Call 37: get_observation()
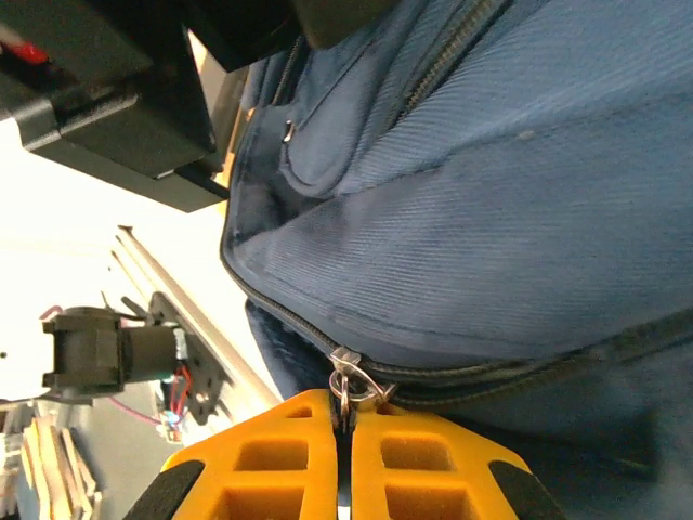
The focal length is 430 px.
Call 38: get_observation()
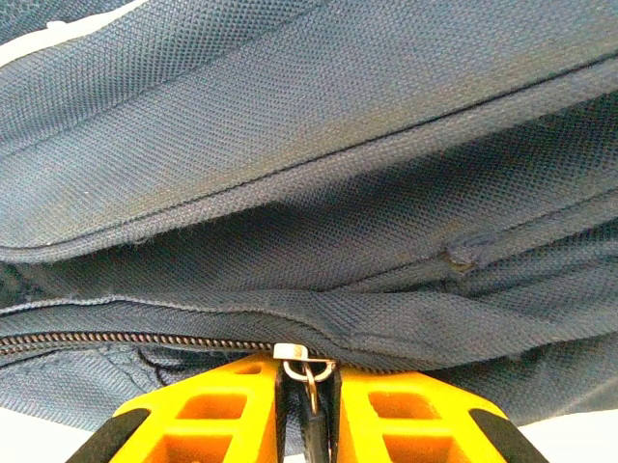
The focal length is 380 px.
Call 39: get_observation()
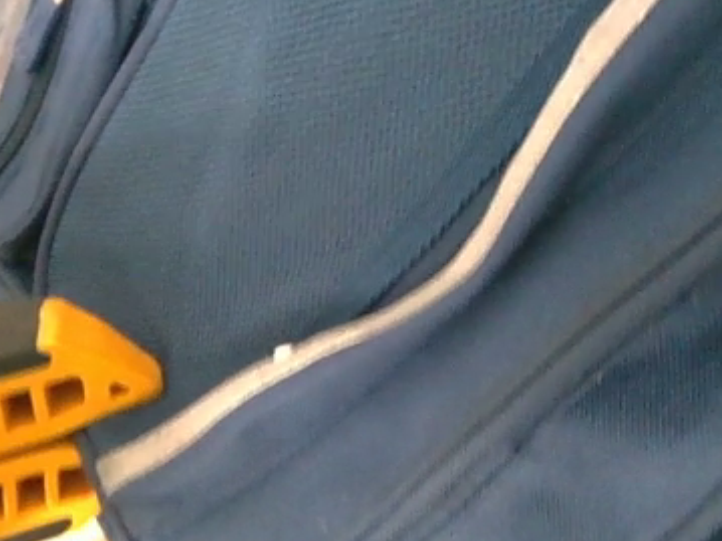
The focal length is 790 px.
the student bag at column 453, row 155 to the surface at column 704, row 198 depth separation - 0.028 meters
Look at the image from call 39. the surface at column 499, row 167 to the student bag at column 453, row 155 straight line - 0.010 meters
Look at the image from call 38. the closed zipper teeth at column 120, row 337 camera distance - 0.086 meters
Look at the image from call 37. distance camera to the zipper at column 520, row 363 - 0.068 meters
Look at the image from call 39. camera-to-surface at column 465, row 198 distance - 0.160 meters
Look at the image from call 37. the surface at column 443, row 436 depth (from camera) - 0.070 meters
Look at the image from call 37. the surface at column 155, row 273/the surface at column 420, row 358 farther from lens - the surface at column 155, row 273
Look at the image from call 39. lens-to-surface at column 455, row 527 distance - 0.154 meters
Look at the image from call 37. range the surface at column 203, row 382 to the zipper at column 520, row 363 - 0.443 meters
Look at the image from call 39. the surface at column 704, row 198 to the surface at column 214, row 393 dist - 0.113 meters
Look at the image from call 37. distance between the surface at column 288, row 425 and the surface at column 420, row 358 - 0.026 meters
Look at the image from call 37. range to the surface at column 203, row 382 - 0.456 meters
